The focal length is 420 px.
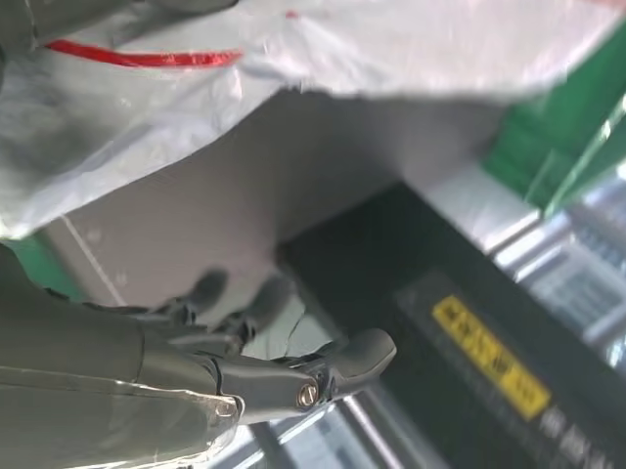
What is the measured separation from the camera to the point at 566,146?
0.426 meters

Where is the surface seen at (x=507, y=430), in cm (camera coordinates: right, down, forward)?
(12.0, 12.3, 27.1)

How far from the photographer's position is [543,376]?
291 mm

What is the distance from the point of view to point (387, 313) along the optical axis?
32.0 cm

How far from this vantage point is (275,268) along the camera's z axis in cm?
37.9

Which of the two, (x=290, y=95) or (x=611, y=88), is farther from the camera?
(x=611, y=88)

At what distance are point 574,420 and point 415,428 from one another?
0.323 ft

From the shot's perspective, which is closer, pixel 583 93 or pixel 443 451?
pixel 443 451

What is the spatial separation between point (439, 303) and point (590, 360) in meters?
0.102

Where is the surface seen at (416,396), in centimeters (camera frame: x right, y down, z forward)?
(6.8, 10.7, 28.4)

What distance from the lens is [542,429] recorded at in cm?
27.1

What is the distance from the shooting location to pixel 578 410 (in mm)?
278

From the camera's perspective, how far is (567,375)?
0.292m

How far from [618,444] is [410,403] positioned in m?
0.122

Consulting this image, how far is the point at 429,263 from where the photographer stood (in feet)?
1.136
